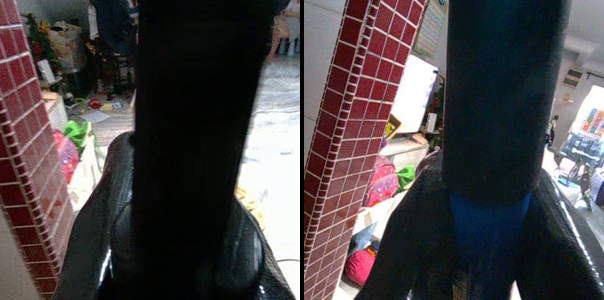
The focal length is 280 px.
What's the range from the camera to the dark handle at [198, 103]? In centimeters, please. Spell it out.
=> six centimetres
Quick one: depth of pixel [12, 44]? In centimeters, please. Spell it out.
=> forty-eight centimetres
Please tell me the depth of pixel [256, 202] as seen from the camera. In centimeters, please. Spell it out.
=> one hundred twenty-nine centimetres
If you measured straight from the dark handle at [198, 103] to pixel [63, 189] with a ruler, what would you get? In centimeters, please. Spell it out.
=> sixty-seven centimetres
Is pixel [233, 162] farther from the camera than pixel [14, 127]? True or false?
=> false
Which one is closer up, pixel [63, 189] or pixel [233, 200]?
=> pixel [233, 200]
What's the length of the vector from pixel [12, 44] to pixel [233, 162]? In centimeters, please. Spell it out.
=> fifty-three centimetres
